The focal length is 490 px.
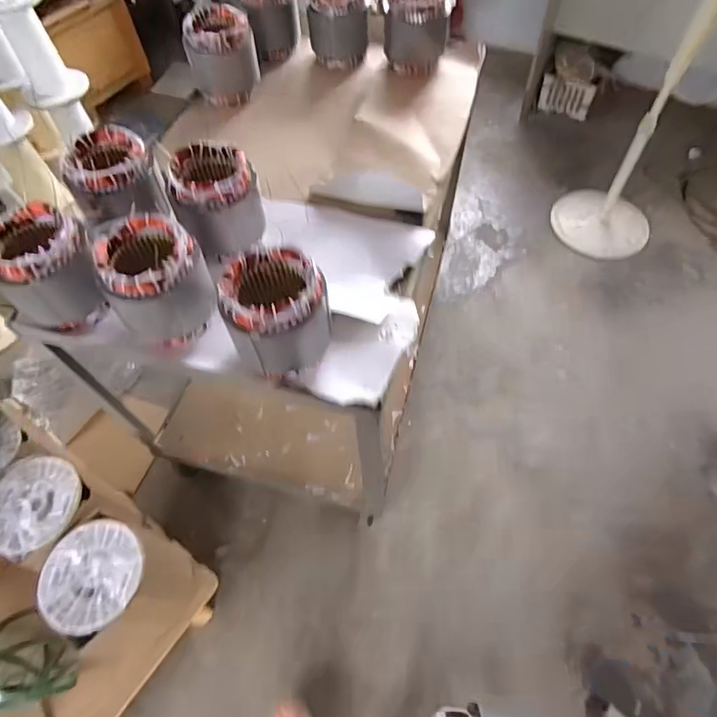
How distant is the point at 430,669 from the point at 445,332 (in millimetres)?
1103

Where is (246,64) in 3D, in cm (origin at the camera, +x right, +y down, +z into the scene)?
(-26.6, -70.1, 115.6)

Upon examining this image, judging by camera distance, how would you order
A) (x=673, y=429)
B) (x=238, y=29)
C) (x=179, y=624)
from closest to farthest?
(x=238, y=29) < (x=179, y=624) < (x=673, y=429)

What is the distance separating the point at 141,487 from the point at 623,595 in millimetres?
1473

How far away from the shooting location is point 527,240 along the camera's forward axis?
7.088ft

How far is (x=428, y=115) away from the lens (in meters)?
1.177

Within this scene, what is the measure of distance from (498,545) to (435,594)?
290 millimetres

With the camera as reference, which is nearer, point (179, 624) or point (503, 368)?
point (179, 624)

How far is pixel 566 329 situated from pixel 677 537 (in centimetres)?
77.6

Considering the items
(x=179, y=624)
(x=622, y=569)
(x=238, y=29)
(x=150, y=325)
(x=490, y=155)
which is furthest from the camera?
(x=490, y=155)

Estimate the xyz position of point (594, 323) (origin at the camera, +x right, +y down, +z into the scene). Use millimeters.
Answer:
(902, -135, 1850)

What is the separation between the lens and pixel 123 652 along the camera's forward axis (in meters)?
1.197

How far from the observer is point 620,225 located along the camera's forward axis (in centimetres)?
216.6

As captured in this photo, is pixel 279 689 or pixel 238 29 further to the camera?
pixel 279 689

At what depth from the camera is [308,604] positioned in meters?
1.355

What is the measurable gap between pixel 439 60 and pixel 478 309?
3.039ft

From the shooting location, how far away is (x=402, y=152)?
3.514 ft

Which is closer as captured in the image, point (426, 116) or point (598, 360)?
point (426, 116)

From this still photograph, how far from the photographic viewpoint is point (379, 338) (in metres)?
0.805

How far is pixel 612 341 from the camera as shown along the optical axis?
1815mm

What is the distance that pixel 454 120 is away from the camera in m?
1.147

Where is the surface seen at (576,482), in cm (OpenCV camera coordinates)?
(69.6, 39.6, 154.7)

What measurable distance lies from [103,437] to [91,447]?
5.1cm
